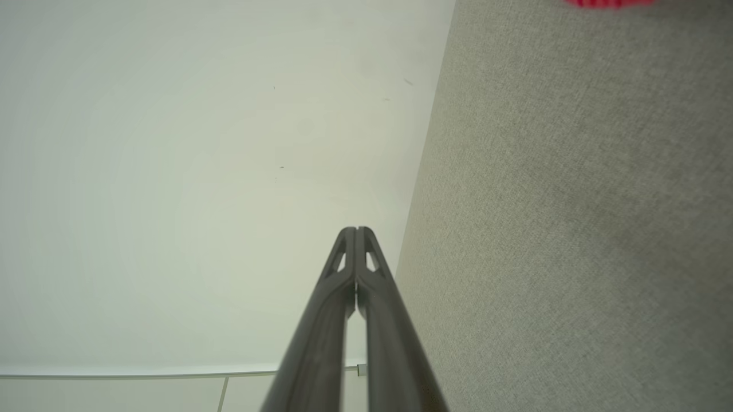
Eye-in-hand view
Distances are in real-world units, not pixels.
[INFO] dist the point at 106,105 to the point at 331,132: 15.3 inches
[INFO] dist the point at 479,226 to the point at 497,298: 2.2 inches
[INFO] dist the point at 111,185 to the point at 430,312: 25.3 inches
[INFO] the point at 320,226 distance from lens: 25.3 inches
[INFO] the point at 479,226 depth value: 8.7 inches
